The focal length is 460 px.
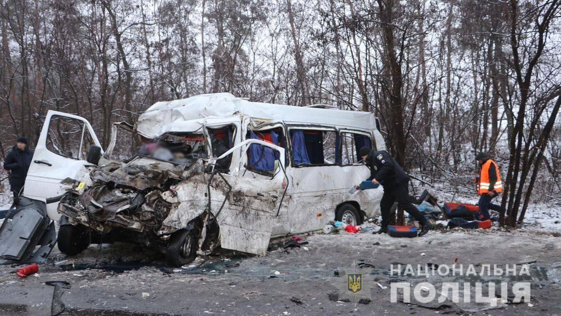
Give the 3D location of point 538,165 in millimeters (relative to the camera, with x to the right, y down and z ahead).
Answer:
(4738, 137, 8391)

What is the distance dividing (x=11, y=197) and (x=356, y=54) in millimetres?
10077

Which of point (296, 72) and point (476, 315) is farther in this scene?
point (296, 72)

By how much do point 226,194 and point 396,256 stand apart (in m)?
2.47

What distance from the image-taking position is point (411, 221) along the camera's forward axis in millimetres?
8914

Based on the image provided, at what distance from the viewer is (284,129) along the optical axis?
7.41 metres

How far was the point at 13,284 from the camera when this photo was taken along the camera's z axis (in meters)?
5.13

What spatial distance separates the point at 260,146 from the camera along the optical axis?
7035 millimetres

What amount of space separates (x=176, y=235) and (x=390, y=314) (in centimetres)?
293

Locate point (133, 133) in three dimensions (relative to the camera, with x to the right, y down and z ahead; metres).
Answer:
(-2.62, -0.44, 8.12)

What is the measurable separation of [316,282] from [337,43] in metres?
6.35

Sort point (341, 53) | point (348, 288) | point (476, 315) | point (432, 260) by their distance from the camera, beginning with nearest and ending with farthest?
point (476, 315)
point (348, 288)
point (432, 260)
point (341, 53)

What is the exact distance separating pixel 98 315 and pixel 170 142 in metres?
3.34

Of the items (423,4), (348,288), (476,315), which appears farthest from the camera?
(423,4)

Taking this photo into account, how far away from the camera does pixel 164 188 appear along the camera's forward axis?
19.3ft

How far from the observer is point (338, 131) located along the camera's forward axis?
8469 millimetres

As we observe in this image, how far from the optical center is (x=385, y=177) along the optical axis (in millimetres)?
7684

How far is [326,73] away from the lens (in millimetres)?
12906

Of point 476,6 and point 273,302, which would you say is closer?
point 273,302

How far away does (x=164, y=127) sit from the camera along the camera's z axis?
7.65 metres

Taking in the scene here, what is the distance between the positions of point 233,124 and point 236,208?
1.28 meters

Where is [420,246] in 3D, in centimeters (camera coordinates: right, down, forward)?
(206, 131, 674)
